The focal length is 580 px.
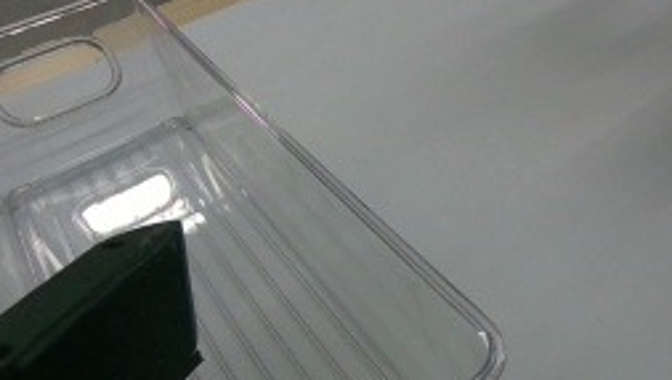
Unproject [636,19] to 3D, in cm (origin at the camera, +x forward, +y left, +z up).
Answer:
(33.8, -18.7, 10.6)

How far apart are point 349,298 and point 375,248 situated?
66 mm

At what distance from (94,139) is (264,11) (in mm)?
155

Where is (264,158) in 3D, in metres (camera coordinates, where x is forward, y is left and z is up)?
(0.223, 0.026, 0.012)

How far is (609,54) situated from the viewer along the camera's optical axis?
0.32m

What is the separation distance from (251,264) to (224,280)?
1.2 centimetres

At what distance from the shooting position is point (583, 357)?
18.5cm

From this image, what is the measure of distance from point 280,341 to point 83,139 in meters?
0.17

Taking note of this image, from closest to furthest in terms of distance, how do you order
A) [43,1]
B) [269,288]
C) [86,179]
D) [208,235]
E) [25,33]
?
[269,288], [208,235], [25,33], [86,179], [43,1]

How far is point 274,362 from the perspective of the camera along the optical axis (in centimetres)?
20.9

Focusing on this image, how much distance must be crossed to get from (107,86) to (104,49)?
37 mm

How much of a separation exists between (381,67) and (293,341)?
0.18 m

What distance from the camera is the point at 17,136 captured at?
302mm

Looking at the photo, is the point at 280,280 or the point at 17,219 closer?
the point at 280,280

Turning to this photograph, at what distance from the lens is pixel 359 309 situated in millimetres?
218

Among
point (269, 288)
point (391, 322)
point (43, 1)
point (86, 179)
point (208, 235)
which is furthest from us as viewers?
point (43, 1)

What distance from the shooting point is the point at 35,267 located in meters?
0.27

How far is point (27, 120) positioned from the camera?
301mm

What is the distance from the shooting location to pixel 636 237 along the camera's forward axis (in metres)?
0.22

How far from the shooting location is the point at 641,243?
0.706 ft

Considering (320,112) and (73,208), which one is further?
(320,112)

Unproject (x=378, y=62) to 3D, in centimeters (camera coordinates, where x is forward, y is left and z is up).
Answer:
(34.3, -2.6, 7.5)

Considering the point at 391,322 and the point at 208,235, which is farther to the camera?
the point at 208,235
